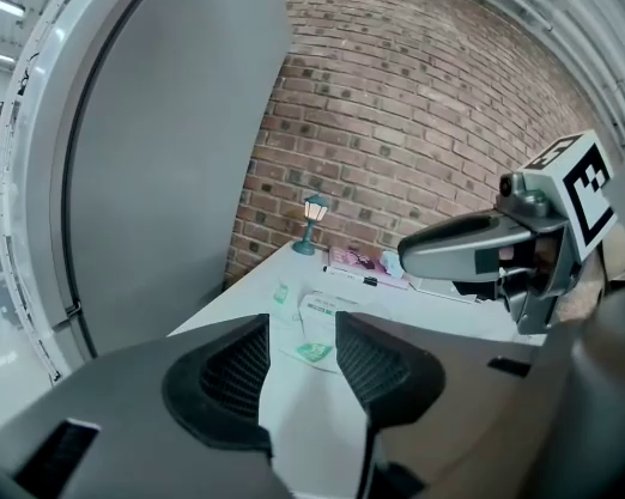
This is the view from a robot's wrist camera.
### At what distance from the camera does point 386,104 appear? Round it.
0.50 m

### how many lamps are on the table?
one

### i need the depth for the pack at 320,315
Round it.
0.21 m

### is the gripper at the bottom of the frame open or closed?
open

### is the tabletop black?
no, it's white

